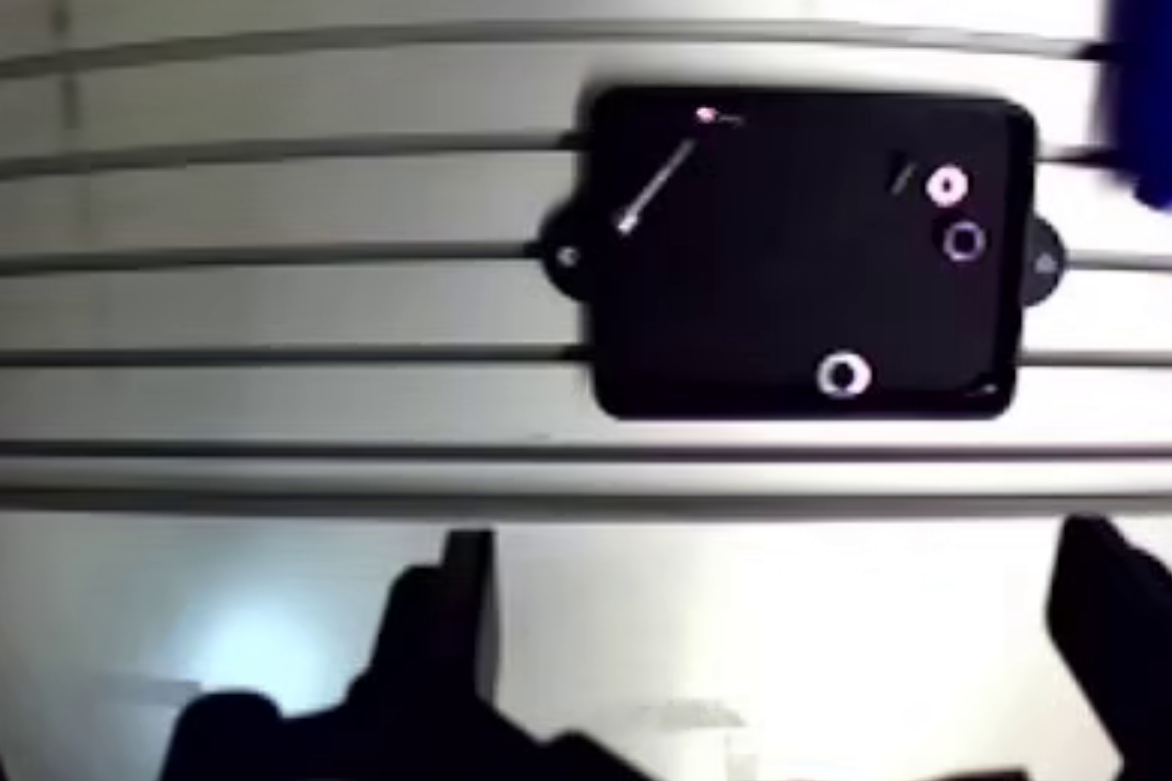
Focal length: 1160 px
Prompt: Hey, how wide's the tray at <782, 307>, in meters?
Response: 0.152m

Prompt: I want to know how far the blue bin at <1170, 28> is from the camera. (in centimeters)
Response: 44.3cm

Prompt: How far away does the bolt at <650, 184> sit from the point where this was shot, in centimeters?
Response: 49.5cm

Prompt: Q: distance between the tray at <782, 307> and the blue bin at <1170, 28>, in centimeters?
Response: 22.4cm

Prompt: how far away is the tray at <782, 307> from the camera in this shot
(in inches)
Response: 20.6in

